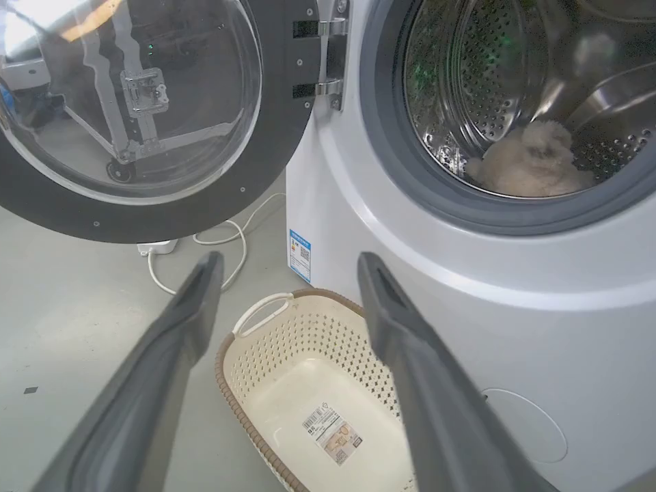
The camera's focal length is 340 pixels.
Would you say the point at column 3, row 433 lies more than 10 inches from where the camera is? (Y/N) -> Y.
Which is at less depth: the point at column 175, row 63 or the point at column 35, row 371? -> The point at column 175, row 63.
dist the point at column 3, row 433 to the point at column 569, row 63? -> 45.0 inches.
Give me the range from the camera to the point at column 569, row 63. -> 23.8 inches.
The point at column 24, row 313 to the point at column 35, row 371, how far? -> 7.2 inches.
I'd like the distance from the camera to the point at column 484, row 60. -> 26.7 inches.
